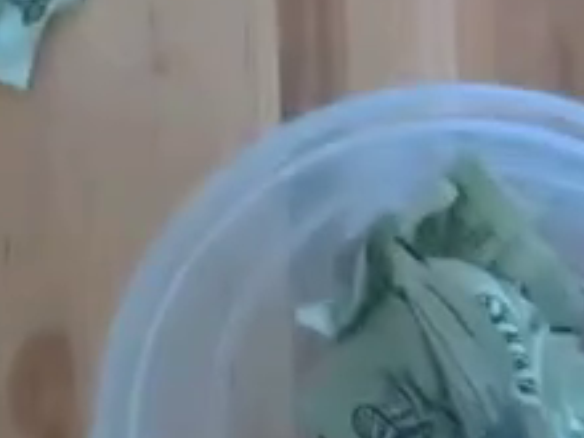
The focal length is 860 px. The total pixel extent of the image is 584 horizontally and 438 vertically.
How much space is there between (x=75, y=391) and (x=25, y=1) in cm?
9.8

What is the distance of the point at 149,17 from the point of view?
0.238 metres

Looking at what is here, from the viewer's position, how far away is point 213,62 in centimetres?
23.1

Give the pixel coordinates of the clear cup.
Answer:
(189,290)

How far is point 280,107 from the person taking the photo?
22.4cm

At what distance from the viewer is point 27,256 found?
9.58 inches

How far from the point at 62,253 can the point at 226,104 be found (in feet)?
0.186

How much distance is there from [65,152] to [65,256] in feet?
0.086

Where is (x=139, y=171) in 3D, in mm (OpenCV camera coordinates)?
(-36, -11, 235)

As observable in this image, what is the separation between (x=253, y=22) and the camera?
0.228m

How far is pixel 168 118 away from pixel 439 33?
7.1cm

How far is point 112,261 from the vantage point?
0.235 m

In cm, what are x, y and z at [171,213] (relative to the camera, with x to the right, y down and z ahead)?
(-2.8, -0.1, 23.1)

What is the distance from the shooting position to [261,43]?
0.227 metres

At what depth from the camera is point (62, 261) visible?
240mm
